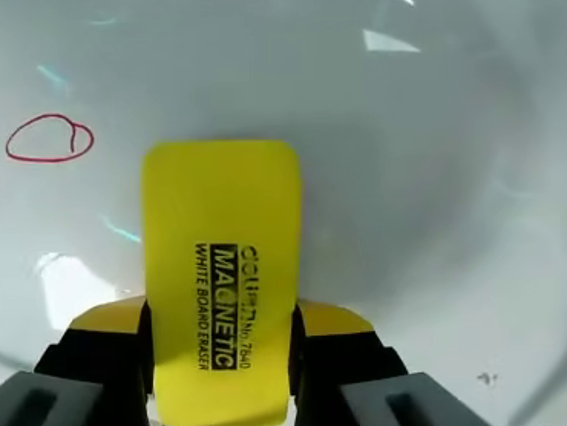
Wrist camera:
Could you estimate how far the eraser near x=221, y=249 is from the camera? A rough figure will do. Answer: The camera is 0.09 m from the eraser near x=221, y=249.
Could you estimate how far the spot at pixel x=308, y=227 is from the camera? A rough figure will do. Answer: The camera is 0.13 m from the spot at pixel x=308, y=227.
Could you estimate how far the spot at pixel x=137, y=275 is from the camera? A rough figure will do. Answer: The camera is 0.12 m from the spot at pixel x=137, y=275.
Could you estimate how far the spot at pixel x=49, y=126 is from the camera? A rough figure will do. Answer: The camera is 0.11 m from the spot at pixel x=49, y=126.
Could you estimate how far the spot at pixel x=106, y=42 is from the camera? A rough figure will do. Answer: The camera is 0.11 m from the spot at pixel x=106, y=42.
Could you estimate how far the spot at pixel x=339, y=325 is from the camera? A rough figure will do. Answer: The camera is 0.09 m from the spot at pixel x=339, y=325.
